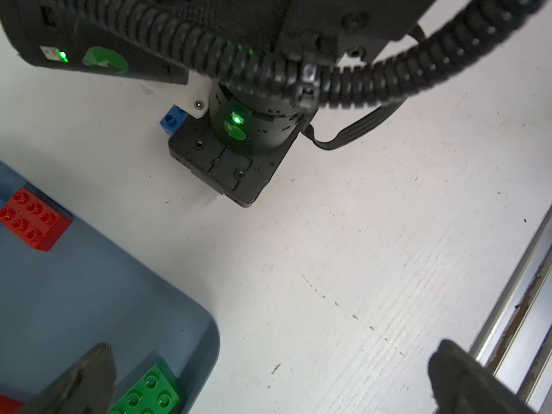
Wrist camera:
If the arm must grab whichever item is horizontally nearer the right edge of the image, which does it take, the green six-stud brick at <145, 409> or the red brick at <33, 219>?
the green six-stud brick
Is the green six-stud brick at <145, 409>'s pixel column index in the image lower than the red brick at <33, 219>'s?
no
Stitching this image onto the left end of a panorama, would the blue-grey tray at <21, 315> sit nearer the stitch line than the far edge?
no
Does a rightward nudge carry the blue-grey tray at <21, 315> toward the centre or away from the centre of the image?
toward the centre
